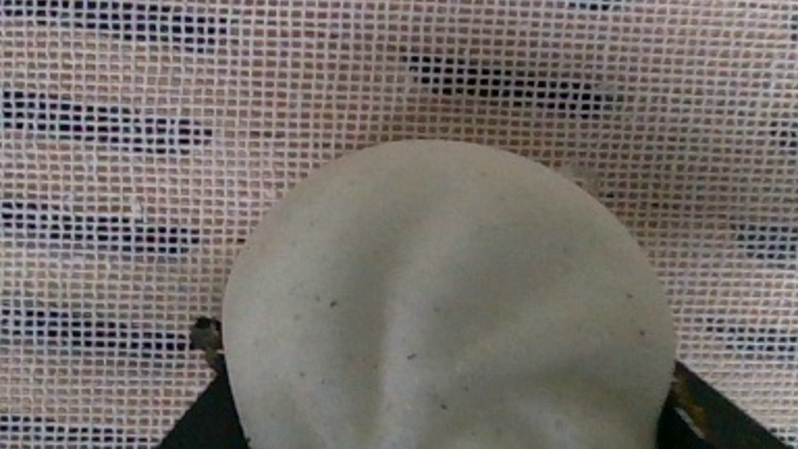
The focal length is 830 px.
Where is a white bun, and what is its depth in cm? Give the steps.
Position in the image: (449, 400)
Edges: (237, 410), (659, 410)
Size in the image = 659 − 237 = 422 px
Physical size ≈ 4.0 cm
Distance from the camera = focal length × physical size ÷ size in the image = 830 × 4.0 ÷ 422 = 7.9 cm
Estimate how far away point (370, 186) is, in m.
0.084
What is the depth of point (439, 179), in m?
0.083
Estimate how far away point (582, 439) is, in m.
0.075
